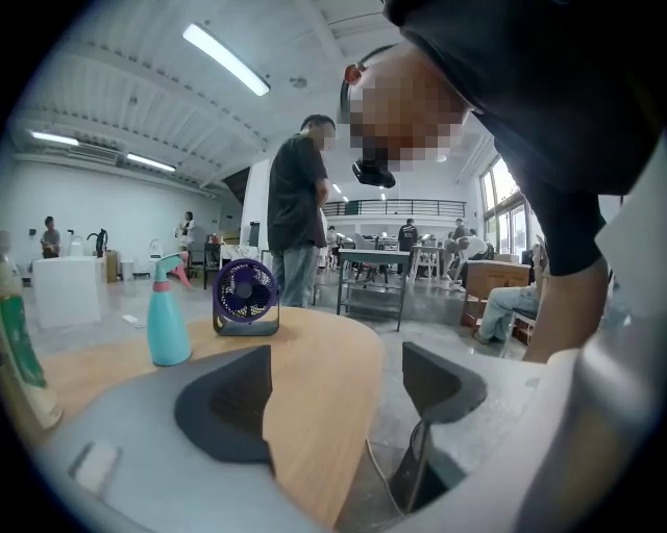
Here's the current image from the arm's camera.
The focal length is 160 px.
The spot at pixel [451, 331] appears at a camera distance of 54.6 inches.
Of the spot at pixel [369, 252] and the spot at pixel [267, 318], the one sitting further away is the spot at pixel [369, 252].
In camera coordinates, the spot at pixel [250, 287] has a depth of 13.4 inches.
The spot at pixel [194, 273] appears at a camera distance of 129.2 inches.
The 3D distance between the spot at pixel [277, 400] and the spot at pixel [267, 318] comes to 12.5 inches.
Comparing how far the spot at pixel [277, 400] and the spot at pixel [436, 349] are from the camera, the farther is the spot at pixel [436, 349].
